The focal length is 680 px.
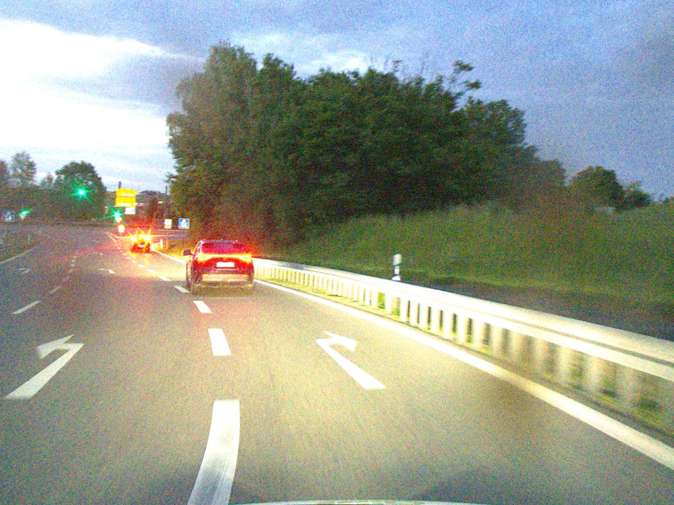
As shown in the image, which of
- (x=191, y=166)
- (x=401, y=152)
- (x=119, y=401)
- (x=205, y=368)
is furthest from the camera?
(x=191, y=166)

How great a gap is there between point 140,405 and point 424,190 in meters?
30.8

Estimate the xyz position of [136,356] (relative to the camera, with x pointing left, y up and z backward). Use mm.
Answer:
(2799, -1383, -9483)

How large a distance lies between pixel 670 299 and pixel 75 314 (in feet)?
38.4

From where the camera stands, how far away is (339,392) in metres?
7.29

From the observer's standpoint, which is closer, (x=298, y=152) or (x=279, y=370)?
(x=279, y=370)

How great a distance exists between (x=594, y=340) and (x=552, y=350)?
276 cm

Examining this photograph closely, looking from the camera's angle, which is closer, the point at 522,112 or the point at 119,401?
the point at 119,401

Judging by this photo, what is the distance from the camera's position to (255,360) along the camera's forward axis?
9.31 metres

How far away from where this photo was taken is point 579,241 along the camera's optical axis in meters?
10.7

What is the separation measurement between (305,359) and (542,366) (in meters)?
3.13

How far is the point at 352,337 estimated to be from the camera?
11.6 m

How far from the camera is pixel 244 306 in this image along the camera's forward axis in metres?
17.2

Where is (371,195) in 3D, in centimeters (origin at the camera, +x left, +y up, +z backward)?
(-167, 264, -3303)

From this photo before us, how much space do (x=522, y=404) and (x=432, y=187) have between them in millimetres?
30003

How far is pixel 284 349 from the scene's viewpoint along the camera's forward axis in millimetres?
10186

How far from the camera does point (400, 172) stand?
31.4m

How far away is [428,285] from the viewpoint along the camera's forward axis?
14.7 meters

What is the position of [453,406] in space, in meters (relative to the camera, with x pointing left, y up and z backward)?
(-1.14, -1.44, -6.66)

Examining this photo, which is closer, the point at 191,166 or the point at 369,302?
the point at 369,302

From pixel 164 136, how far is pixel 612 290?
64277mm

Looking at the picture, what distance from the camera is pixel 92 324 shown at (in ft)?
43.1

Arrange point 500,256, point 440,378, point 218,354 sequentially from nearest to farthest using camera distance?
point 440,378, point 218,354, point 500,256
